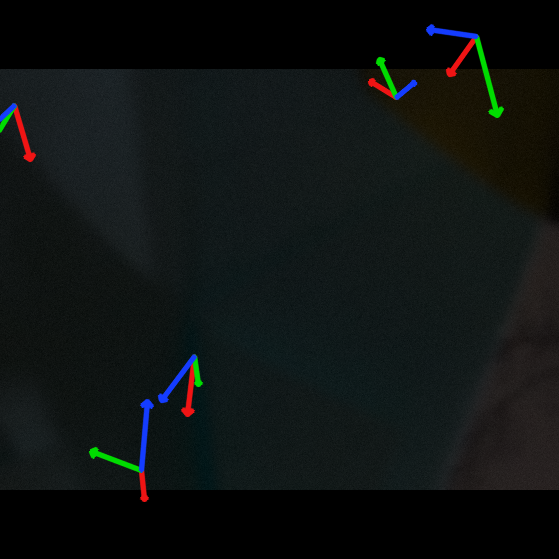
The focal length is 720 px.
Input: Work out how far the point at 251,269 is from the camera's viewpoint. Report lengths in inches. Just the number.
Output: 4.3
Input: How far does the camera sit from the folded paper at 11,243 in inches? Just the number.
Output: 3.9
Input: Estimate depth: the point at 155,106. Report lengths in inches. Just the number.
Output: 4.1
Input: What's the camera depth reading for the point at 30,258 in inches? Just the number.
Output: 4.0
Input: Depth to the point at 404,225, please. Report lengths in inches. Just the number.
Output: 4.1
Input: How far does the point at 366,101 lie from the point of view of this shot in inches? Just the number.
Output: 4.1
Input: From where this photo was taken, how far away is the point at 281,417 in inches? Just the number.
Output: 4.2
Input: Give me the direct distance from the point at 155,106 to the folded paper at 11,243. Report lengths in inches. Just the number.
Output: 1.1
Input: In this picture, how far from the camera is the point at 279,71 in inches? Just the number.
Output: 4.1
